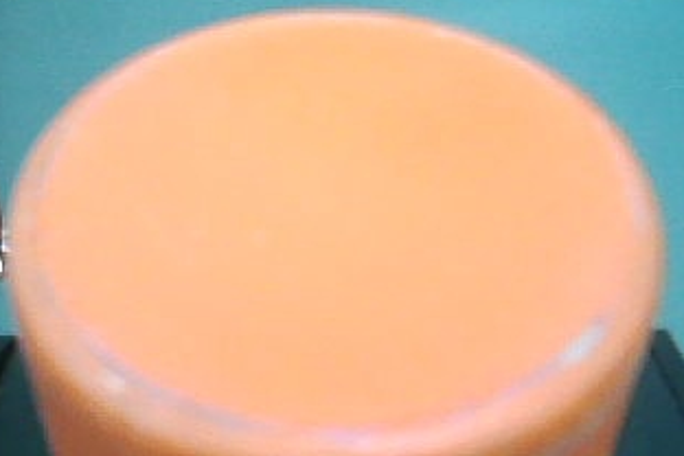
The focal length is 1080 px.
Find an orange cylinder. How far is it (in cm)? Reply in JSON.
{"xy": [338, 257], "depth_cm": 8.0}
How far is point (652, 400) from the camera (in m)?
0.098
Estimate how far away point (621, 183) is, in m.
0.085
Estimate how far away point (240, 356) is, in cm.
7.3
